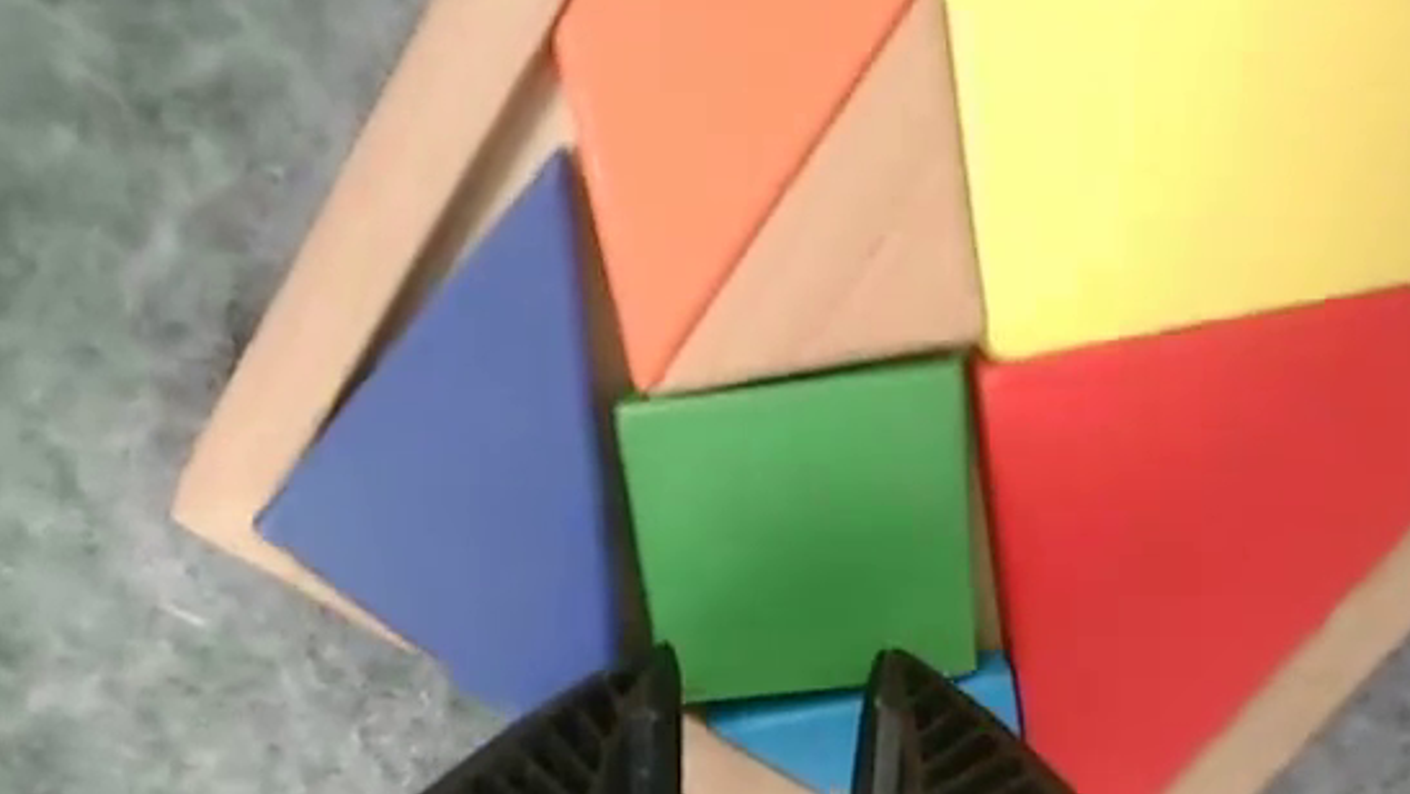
(1) Suppose a hand passes sideways just in front of the lens, blocking the green square earlier than the red triangle @ 1197,485. From which side, left or right, did it enter?
Solution: Left.
(2) If someone pokes the right side of the red triangle @ 1197,485 from the camera's perspective, does it slide closer or farther with respect to the green square?
Solution: Closer.
(3) If a grasp were aimed at the exact centre of this view, on which side of the yellow triangle @ 1225,117 would the gripper close, right or left?
Solution: Left.
